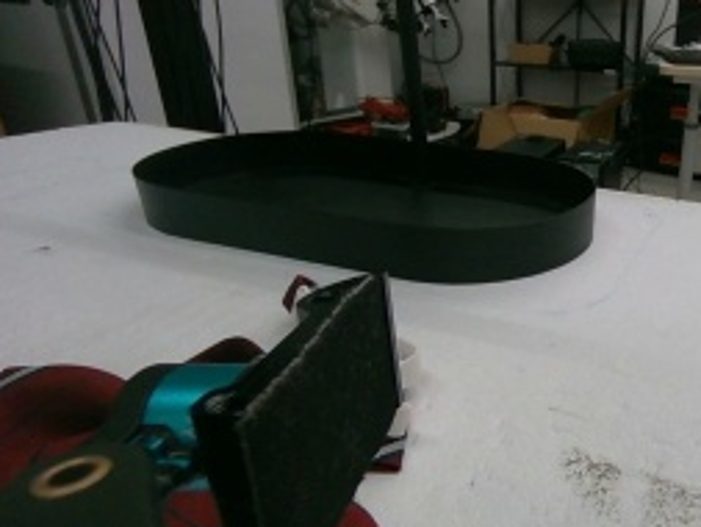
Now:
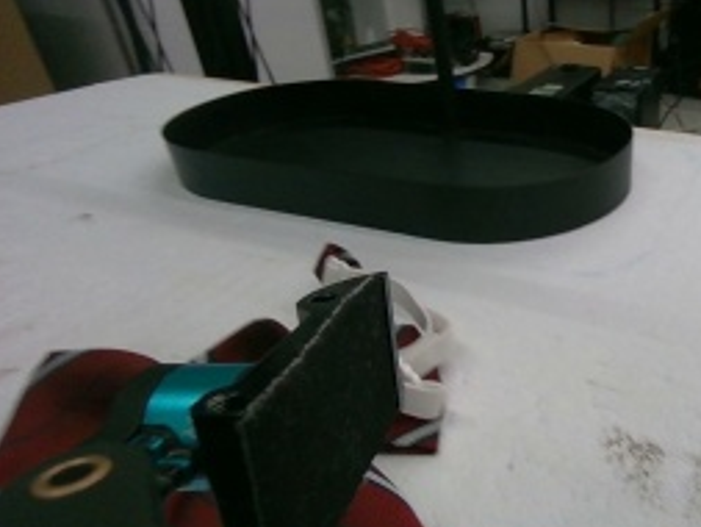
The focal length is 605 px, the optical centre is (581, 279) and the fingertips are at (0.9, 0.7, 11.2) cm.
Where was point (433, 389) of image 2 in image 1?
[404, 408]
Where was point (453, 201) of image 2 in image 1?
[422, 241]
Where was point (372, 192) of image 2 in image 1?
[343, 231]
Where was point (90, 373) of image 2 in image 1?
[48, 388]
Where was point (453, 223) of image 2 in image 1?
[421, 263]
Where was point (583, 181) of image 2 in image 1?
[547, 227]
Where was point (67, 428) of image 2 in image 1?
[23, 441]
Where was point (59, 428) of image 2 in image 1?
[16, 440]
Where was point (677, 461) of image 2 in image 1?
[633, 480]
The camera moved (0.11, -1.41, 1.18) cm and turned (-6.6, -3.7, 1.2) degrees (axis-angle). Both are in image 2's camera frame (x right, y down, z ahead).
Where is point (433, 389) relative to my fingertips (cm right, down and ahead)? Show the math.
Match in image 1: (404, 408)
Lens distortion: small
Corrected for the turn = (404, 408) rotated by (6.6, 3.7, -1.2) degrees = (450, 338)
Shift in y = 338 - 389 = -51 px
Pixels from centre = 338 - 279 = 59 px
Depth = (focal length · move down - pixels from centre · move ahead) / shift = (605 · (-1.41) - 59 · 1.18) / (-51) = (-853.05 - 69.62) / (-51) = -922.67 / (-51) = 18.1 cm
Right of the camera = (x - centre x) · depth / focal length = (433 - 581) · 18.1 / 605 = -4.4 cm
Down from the camera = (y - centre y) · depth / focal length = (389 - 279) · 18.1 / 605 = 3.3 cm
From the fingertips = (right, down, depth) - fingertips = (-4.4, 3.3, 18.1) - (0.9, 0.7, 11.2) = (-5.3, 2.6, 6.9) cm
Between the fingers? no
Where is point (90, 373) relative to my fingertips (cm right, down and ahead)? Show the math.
Match in image 1: (48, 388)
Lens distortion: small
Corrected for the turn = (48, 388) rotated by (6.6, 3.7, -1.2) degrees = (122, 323)
Shift in y = 323 - 373 = -50 px
Pixels from centre = 323 - 279 = 44 px
Depth = (focal length · move down - pixels from centre · move ahead) / shift = (605 · (-1.41) - 44 · 1.18) / (-50) = (-853.05 - 51.92) / (-50) = -904.97 / (-50) = 18.1 cm
Right of the camera ≈ -14.9 cm
Down from the camera ≈ 2.8 cm
From the fingertips = (right, down, depth) - fingertips = (-14.9, 2.8, 18.1) - (0.9, 0.7, 11.2) = (-15.8, 2.1, 6.9) cm
Between the fingers? no
